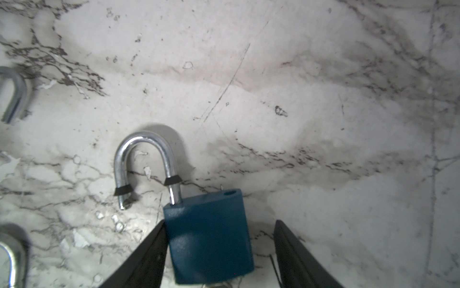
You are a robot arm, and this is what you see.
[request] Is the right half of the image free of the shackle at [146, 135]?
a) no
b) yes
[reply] b
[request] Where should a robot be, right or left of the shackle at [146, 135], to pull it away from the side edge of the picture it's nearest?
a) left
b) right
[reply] b
